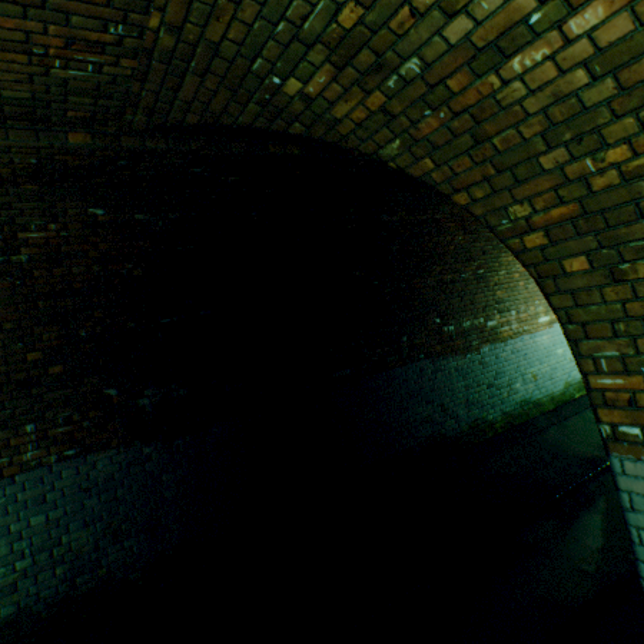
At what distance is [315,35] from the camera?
2.08m

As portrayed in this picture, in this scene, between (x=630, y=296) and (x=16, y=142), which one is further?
(x=16, y=142)

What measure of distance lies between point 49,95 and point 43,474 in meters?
4.03

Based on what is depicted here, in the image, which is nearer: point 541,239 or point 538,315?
point 541,239

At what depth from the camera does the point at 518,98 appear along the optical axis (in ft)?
6.24

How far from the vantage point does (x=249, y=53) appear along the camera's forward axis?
7.56ft

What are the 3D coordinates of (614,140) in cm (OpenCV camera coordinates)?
(126, -78, 178)

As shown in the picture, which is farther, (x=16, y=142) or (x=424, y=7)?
(x=16, y=142)

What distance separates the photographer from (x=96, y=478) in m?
5.44

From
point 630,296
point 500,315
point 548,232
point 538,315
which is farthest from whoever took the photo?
point 538,315

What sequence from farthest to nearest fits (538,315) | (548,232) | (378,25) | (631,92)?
(538,315) > (548,232) > (378,25) > (631,92)

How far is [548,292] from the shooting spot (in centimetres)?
246

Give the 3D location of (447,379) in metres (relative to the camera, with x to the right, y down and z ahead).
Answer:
(2.23, 0.97, 7.91)

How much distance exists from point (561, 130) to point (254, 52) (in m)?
1.58

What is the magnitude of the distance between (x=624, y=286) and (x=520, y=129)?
0.92 m

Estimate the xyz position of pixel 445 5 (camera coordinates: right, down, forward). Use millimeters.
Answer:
(511, -1299, 1712)

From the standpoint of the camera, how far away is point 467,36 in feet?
5.88

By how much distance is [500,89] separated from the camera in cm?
192

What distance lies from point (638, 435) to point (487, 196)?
147 centimetres

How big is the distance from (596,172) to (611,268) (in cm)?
49

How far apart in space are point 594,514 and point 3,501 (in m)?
7.08

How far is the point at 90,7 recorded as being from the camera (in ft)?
6.65

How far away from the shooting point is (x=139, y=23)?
7.10ft
